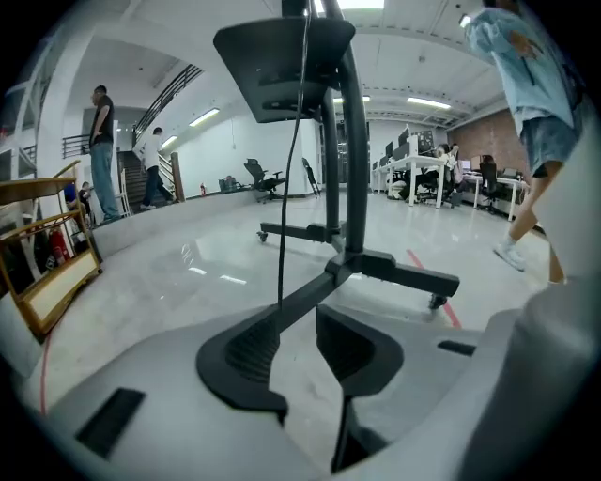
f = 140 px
Prompt: does the camera sit more than 2m from the surface at [410, 217]
A) No
B) Yes
Response: A

Prompt: Farther one, the surface at [229, 128] or the surface at [262, 253]?
A) the surface at [262, 253]
B) the surface at [229, 128]
Response: B

Prompt: what's the real distance the surface at [291, 115] to the surface at [177, 237]
A) 2.41m
B) 1.33m
Response: B

Prompt: Could you check if the surface at [201, 213] is closer to the camera than 3m?
A) No
B) Yes
Response: B

Prompt: Is the surface at [291, 115] set back farther from the camera than the surface at [382, 207]?
A) No
B) Yes
Response: A

Prompt: Checking: how far is the surface at [177, 237] from my camera right now?
A) 0.56m
B) 1.06m
C) 0.29m
D) 2.02m
Response: B

Prompt: I need the actual distance from the surface at [229, 128] to the surface at [410, 217], not the on-screen one.
A) 8.95m
B) 4.59m
C) 2.36m
Response: B

